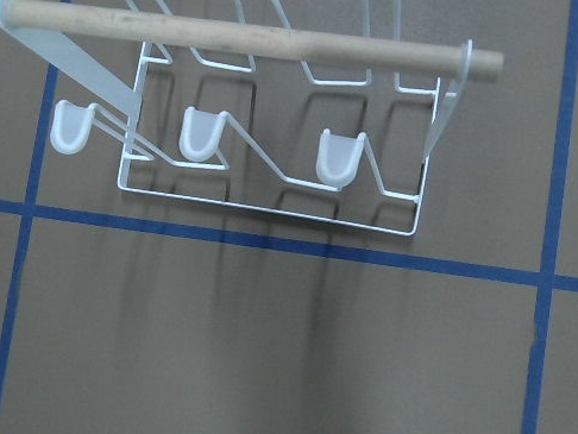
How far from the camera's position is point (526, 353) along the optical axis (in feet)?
1.258

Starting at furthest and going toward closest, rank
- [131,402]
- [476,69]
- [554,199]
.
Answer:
[131,402] → [554,199] → [476,69]

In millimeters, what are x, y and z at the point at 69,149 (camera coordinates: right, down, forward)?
(-110, -34, 274)

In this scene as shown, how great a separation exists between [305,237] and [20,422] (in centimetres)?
26.9

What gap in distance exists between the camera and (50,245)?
43.9cm

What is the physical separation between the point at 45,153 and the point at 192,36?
0.813 feet

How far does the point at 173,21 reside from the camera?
25.6 centimetres

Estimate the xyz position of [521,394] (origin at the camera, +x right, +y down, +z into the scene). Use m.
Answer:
(0.161, 0.123, 0.382)

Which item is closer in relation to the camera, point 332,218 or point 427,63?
point 427,63

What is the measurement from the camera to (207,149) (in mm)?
263

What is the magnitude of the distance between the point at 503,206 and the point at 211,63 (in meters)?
0.243

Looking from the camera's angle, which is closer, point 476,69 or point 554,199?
point 476,69

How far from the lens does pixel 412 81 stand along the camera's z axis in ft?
1.344

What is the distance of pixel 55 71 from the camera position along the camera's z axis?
452 mm

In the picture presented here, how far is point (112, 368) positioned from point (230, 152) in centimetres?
19.0

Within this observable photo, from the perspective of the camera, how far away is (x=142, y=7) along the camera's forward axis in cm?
44.4

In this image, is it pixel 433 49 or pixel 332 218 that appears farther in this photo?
pixel 332 218

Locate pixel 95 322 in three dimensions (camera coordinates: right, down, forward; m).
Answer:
(-0.151, 0.083, 0.428)

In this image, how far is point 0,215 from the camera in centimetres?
44.7

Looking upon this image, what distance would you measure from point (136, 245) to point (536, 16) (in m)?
0.344

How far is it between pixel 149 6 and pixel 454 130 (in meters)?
0.260

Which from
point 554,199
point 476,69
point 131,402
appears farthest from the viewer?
point 131,402

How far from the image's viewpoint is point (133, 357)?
0.421m
